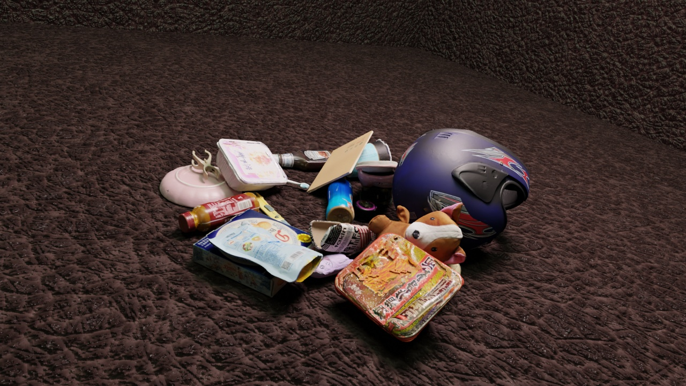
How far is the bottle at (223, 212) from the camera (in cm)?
105.1
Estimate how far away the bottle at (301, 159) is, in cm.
140.0
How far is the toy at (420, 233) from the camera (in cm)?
97.9
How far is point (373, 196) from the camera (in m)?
1.245
